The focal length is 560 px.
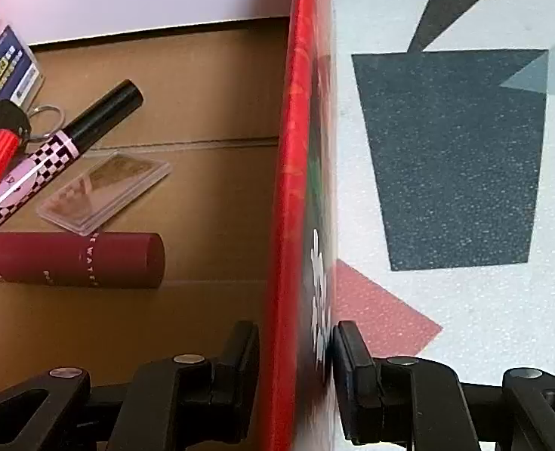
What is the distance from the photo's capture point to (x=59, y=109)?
0.316 meters

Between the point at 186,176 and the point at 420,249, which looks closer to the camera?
the point at 420,249

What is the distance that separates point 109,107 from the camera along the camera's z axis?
0.962 feet

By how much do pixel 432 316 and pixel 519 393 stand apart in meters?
0.150

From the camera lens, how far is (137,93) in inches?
11.84

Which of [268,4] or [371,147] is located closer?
[371,147]

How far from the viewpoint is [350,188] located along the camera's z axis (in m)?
0.269

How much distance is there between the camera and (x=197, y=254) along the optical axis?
0.816ft

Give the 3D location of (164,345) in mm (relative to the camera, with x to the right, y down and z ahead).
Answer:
(-47, 49, 226)

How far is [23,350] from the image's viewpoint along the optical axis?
0.231 meters

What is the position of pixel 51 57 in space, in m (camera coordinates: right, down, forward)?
(-0.152, -0.111, 0.346)

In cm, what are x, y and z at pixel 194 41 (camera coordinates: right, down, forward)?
(-5.2, -11.2, 33.2)

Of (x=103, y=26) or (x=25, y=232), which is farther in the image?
(x=103, y=26)

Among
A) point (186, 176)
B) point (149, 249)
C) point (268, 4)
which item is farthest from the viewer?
point (268, 4)

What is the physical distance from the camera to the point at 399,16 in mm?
338

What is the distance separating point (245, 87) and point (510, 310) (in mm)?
180

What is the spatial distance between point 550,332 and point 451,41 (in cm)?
19.0

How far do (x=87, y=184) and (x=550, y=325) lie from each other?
231mm

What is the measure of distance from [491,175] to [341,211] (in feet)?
0.252

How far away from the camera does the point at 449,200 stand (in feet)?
0.843

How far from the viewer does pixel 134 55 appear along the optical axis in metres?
0.332

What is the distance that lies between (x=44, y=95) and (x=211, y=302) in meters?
0.187

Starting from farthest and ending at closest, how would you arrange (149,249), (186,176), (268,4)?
(268,4) > (186,176) > (149,249)
